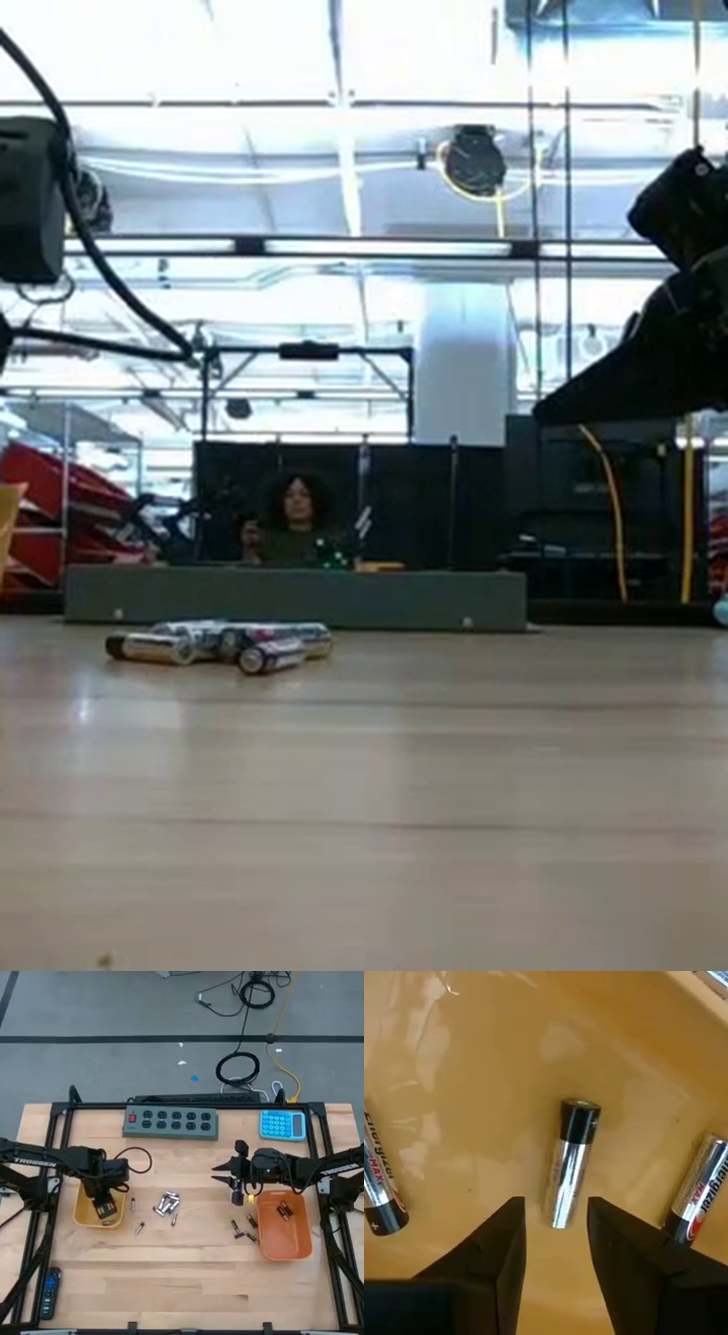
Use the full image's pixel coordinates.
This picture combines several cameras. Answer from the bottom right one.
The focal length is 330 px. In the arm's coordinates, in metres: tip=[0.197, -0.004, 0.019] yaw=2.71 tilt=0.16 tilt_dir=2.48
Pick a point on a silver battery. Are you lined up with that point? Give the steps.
Silver battery: pixel (570, 1158)
Spot straight below the gripper: (545, 1179)
Offset right in the image ≈ 0.009 m
Offset up in the image ≈ 0.010 m
Image right, in the arm's axes = (cos(yaw), sin(yaw)) = (cos(2.71), sin(2.71)) = (-0.908, 0.418)
Image up, in the arm's axes = (-sin(yaw), cos(yaw)) = (-0.418, -0.908)
Move = offset right × image right + offset up × image up = 0.009 × (-0.908, 0.418) + 0.010 × (-0.418, -0.908) = (-0.012, -0.005) m
Target = tip + move = (0.197, -0.004) + (-0.012, -0.005) = (0.185, -0.009) m
Length of the move = √((-0.012)² + (-0.005)²) = 0.013 m
Lined up (within 0.02 m)? 0.013 < 0.02, so yes
